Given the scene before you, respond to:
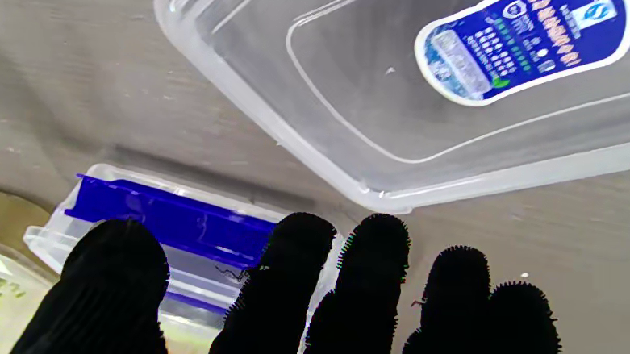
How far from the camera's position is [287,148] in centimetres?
22.8

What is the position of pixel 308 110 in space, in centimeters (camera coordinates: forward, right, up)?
(19.9, -0.3, 3.0)

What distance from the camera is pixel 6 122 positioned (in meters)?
0.301

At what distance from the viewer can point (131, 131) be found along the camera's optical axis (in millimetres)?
261

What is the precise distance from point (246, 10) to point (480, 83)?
0.289 ft

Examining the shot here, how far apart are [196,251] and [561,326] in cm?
26.4

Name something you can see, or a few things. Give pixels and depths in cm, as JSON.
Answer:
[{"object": "oval blue sticker", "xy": [527, 29], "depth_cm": 13.7}]

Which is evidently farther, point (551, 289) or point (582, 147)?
point (551, 289)

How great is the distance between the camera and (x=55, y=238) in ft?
0.834

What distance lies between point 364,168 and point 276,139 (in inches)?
1.85

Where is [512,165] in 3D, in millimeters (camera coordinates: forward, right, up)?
(191, 84, 5)

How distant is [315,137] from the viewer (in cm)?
21.5

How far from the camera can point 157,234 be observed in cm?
25.2

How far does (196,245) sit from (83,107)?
0.343ft

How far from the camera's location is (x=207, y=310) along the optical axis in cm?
25.3

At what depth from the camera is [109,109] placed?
247mm

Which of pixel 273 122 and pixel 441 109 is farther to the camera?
pixel 273 122

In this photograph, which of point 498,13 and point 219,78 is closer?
point 498,13
